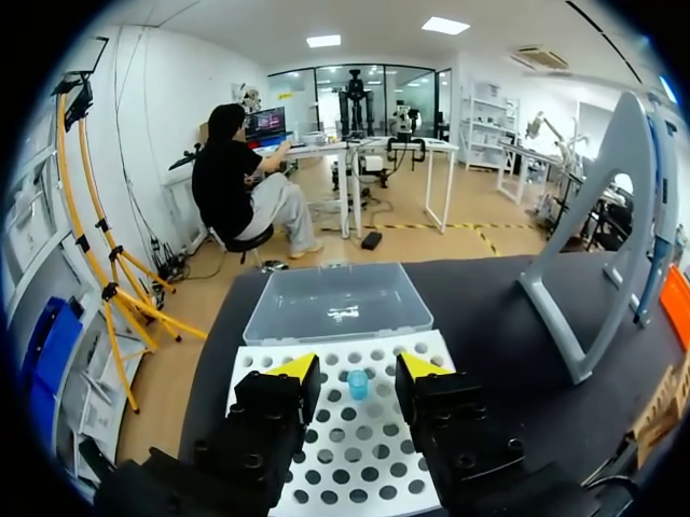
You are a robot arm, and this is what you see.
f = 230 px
What's the camera's distance to the white tip box at column 356, row 442? Spell it out.
Answer: Eighty-five millimetres.
Give me the range from the camera to the surface at column 203, row 388. Spell it out.
Answer: One hundred fifty-eight millimetres.
Report the depth value at the surface at column 475, row 402. Spell it out.
Answer: Sixty-eight millimetres.
Camera distance of the surface at column 520, row 125? Spell it out.
Answer: Three thousand twenty-nine millimetres.
In this picture, how far from the camera is the surface at column 242, row 321? Spell it out.
Answer: Two hundred twenty-three millimetres.
Can you tell me which is farther away, the surface at column 405, row 87 or the surface at column 419, row 315?
Answer: The surface at column 405, row 87.
